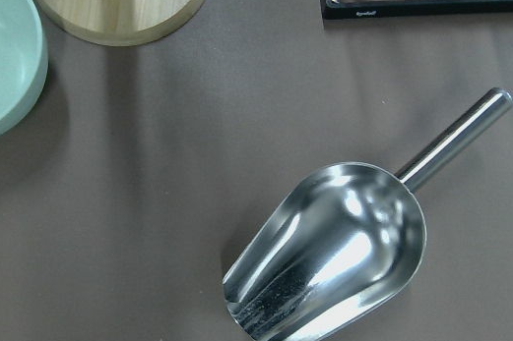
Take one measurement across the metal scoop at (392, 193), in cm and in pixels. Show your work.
Physical size ≈ 23.9 cm
Edge pixels: (251, 336), (498, 88)
Size in pixels = √((498 - 251)² + (336 - 88)²) = 350 px
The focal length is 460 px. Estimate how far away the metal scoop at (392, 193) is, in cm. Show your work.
Depth = focal length × physical size / size in pixels = 460 × 23.9 / 350 = 31.4 cm
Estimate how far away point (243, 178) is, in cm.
34.6
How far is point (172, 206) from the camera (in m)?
0.340
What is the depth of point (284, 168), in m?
0.349
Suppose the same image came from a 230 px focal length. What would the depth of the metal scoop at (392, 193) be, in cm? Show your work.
Depth = focal length × physical size / size in pixels = 230 × 23.9 / 350 = 15.7 cm
